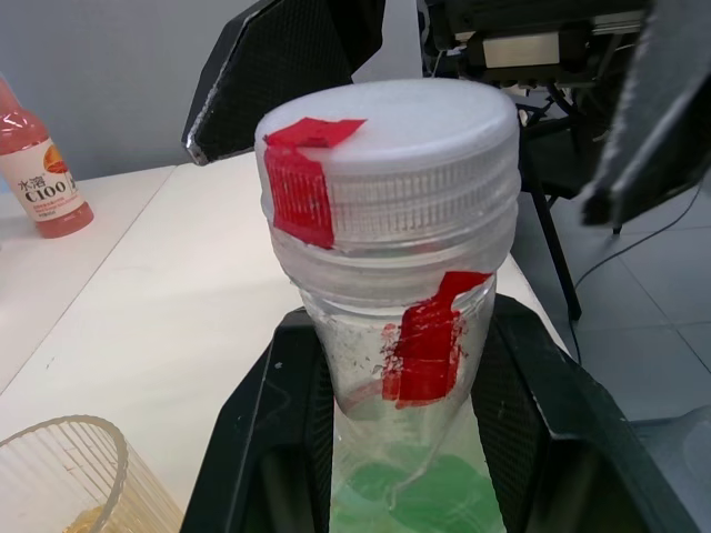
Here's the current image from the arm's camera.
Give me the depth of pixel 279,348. ~0.069 m
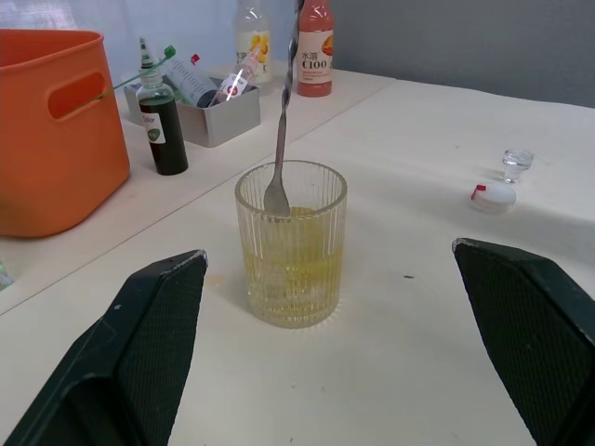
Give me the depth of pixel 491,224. ~0.338 m
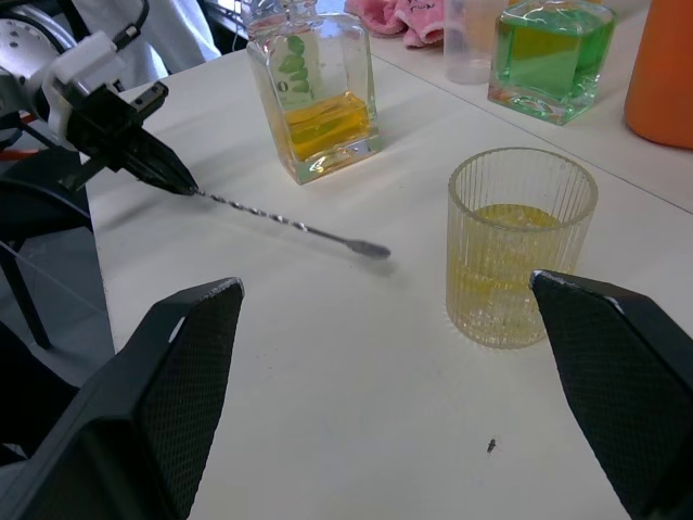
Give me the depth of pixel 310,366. ~0.254 m
